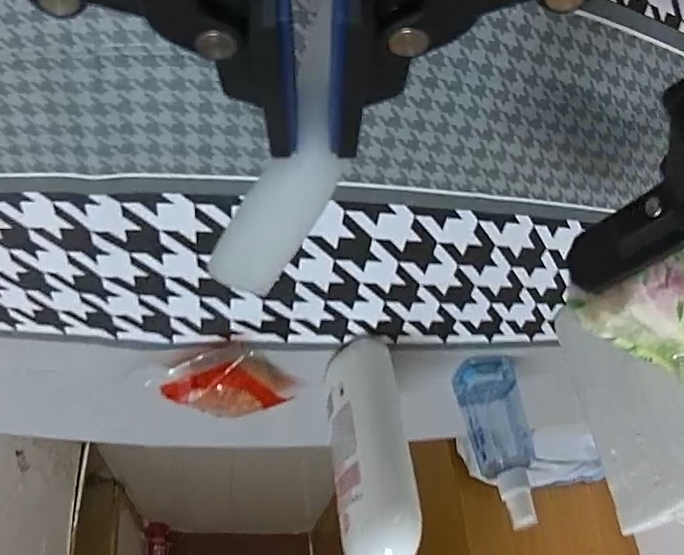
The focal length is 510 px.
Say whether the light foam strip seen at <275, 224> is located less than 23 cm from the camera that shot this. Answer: yep
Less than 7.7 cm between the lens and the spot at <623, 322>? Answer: nope
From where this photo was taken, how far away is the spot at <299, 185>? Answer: about 12.8 cm
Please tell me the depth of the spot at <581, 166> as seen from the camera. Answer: about 24.4 cm
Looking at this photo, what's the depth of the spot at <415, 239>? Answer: about 26.9 cm
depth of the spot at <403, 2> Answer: about 7.4 cm
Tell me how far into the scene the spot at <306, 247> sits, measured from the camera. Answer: about 26.4 cm
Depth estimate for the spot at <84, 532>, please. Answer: about 217.8 cm
